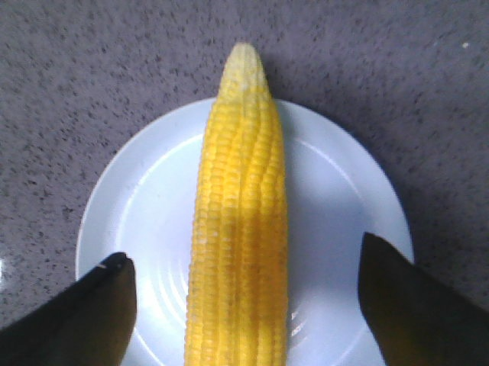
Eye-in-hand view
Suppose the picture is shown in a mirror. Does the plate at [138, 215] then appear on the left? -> no
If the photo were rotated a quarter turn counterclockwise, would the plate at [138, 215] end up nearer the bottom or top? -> bottom
